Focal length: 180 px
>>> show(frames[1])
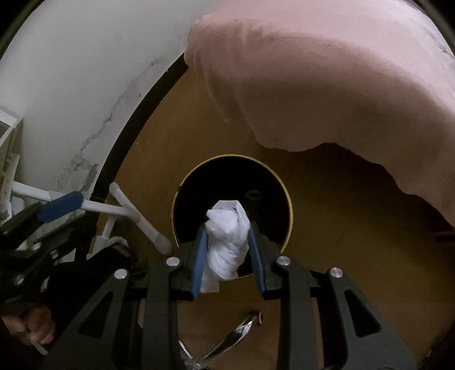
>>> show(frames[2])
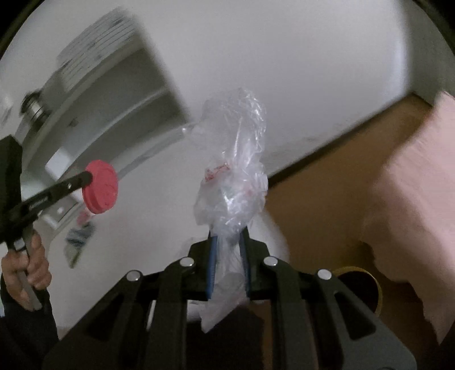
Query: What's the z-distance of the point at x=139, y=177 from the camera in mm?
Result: approximately 368 mm
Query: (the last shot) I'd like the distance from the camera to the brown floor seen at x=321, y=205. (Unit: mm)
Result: approximately 822 mm
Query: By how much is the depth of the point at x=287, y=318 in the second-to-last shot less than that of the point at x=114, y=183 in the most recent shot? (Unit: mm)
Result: 180 mm
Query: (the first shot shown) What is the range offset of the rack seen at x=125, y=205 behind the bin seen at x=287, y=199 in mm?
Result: approximately 379 mm
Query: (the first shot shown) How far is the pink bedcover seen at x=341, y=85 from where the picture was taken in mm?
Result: approximately 153 mm
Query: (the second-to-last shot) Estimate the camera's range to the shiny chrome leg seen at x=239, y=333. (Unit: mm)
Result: approximately 377 mm
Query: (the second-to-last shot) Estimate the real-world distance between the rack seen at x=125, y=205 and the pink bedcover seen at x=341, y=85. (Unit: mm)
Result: approximately 804 mm
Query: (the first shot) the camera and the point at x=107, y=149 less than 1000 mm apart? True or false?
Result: true
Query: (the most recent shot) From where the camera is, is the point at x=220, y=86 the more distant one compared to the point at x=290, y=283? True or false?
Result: true
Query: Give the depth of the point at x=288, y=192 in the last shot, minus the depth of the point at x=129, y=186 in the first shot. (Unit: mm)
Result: 208 mm
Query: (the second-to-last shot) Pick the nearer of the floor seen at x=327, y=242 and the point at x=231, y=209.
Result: the point at x=231, y=209
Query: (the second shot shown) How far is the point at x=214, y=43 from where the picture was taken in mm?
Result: approximately 469 mm
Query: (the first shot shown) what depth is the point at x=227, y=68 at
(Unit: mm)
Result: approximately 237 mm
